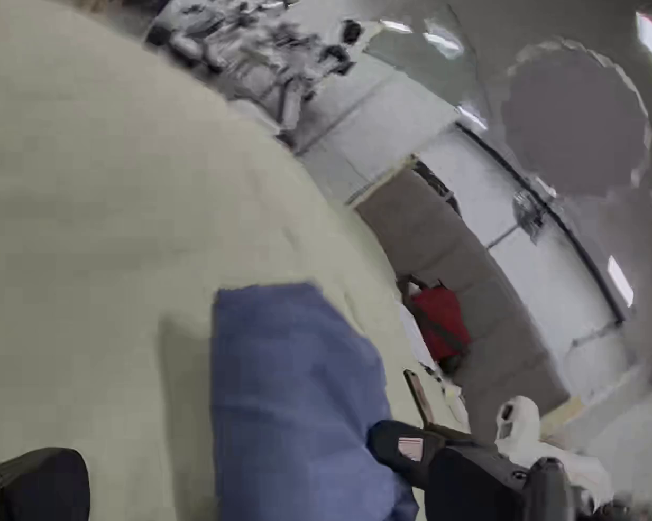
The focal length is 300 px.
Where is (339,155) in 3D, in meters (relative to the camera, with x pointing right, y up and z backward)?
(0.174, 1.141, -3.173)

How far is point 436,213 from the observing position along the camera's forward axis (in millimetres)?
1168

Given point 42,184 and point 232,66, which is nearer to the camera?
point 42,184

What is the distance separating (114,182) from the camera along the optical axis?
0.179 meters

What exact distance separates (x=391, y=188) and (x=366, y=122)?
2124 millimetres

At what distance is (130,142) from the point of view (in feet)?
0.769

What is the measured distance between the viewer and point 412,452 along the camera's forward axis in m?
0.189

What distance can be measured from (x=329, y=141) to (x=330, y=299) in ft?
10.569

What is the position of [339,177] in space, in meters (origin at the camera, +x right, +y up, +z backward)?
(0.157, 0.863, -3.101)

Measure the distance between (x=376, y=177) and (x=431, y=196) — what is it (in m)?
1.749

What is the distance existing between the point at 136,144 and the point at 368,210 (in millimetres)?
1193

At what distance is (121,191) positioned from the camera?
0.181m

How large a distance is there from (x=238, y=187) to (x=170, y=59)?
11.444 feet

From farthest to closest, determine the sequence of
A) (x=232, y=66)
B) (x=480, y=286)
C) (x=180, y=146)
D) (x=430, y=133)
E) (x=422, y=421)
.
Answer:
(x=232, y=66) > (x=430, y=133) > (x=480, y=286) > (x=422, y=421) > (x=180, y=146)

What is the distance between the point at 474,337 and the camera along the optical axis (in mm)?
908

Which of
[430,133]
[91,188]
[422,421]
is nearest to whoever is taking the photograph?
[91,188]

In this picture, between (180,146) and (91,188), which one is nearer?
(91,188)

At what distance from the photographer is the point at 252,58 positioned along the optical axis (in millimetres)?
3319

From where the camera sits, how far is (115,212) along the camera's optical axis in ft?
0.534

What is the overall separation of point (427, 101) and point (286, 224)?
3083 mm

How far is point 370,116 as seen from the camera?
3105 millimetres

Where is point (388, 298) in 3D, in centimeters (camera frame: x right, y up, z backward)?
(16.2, -9.2, -75.6)

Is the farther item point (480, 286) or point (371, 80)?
point (371, 80)
